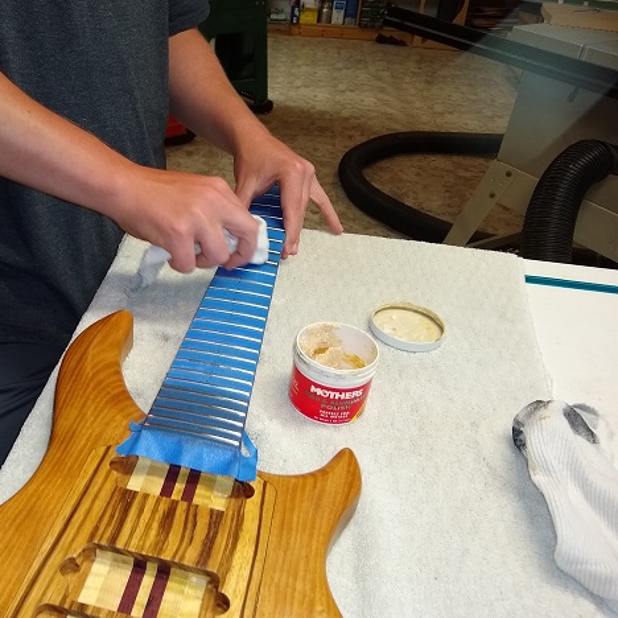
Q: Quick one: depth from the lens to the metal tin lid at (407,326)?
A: 96.9 centimeters
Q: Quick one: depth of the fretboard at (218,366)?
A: 85.2 centimeters
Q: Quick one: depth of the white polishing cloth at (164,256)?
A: 93.3 centimeters
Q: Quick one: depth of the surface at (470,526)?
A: 78.4 centimeters
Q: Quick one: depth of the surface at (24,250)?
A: 100.1 centimeters
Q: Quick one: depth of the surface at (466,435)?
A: 85.8 centimeters
